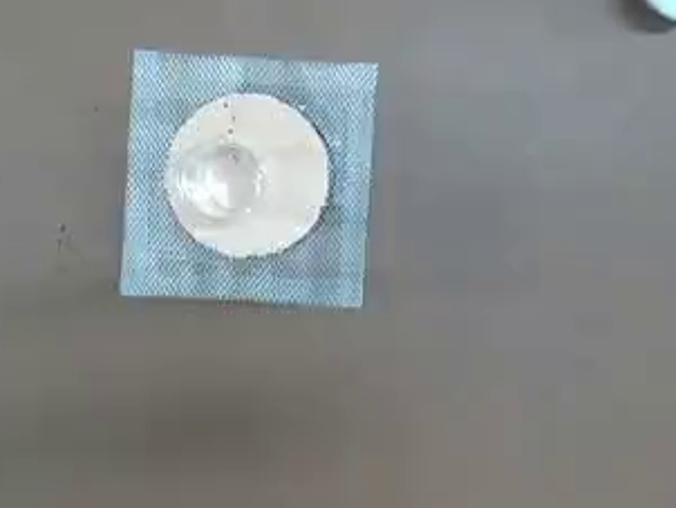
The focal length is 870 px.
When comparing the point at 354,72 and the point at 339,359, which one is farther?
the point at 339,359

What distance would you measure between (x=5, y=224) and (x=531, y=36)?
0.367 metres

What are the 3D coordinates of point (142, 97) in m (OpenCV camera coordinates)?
(-0.101, -0.081, 0.448)

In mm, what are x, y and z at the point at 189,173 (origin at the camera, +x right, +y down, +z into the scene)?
(-75, -40, 437)

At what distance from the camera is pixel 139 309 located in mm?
581

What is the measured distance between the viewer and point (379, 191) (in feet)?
1.868

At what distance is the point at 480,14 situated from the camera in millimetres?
558

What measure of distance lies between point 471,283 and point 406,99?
127 millimetres

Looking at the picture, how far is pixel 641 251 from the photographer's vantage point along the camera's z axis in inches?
22.36

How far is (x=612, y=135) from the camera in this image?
22.13 inches

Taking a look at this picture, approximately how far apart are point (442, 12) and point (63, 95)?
0.252m

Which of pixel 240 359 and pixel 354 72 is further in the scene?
pixel 240 359

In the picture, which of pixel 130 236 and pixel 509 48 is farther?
pixel 509 48

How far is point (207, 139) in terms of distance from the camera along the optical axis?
1.436ft

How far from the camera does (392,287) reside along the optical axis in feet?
1.885

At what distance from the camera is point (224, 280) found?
0.451m

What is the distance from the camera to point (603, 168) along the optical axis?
0.564 metres

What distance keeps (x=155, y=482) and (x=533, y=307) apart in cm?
28.3

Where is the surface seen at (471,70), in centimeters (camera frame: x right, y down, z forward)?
(8.5, -11.8, 56.1)

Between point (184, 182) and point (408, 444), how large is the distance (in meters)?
0.253

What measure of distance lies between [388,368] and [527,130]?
180 millimetres
